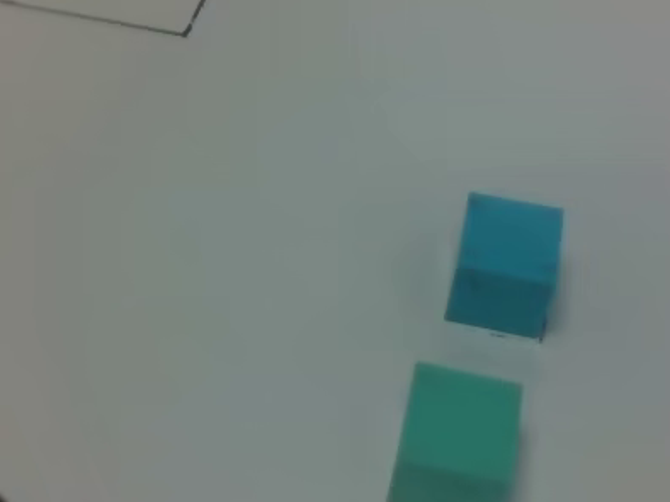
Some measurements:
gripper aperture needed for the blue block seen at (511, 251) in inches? 1.5
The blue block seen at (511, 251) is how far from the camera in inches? 15.8
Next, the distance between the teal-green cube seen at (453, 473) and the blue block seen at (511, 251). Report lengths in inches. 3.9
